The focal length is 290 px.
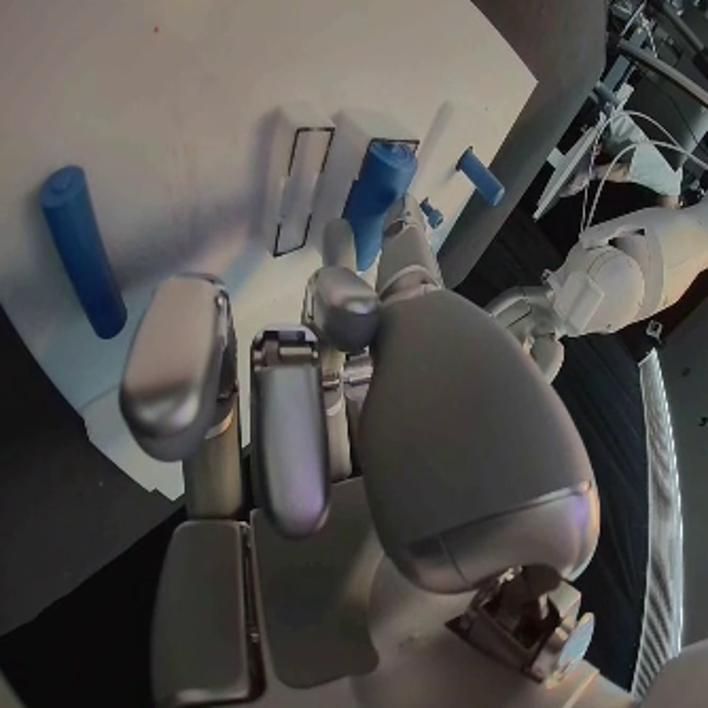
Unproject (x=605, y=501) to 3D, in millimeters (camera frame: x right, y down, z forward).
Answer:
(1173, 629, 978)

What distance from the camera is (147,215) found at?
0.082 m

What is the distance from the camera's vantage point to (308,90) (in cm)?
8.8

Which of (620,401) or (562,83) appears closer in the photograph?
(562,83)

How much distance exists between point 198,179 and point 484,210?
1.433 feet

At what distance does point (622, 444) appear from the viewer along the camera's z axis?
121.6cm

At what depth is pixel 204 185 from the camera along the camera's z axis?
90 mm

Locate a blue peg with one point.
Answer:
[83, 246]

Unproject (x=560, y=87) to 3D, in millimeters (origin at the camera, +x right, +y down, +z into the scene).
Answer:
(276, -287, 246)

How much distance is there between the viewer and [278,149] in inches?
3.76

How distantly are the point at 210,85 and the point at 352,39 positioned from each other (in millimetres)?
55

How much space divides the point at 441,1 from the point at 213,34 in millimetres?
102

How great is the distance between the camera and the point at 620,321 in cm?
24.6

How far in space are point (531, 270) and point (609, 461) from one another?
3.424ft

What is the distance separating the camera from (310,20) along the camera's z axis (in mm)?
67

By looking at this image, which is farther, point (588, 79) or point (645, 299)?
point (588, 79)

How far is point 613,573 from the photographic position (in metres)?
0.817

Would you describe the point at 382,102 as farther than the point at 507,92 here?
No
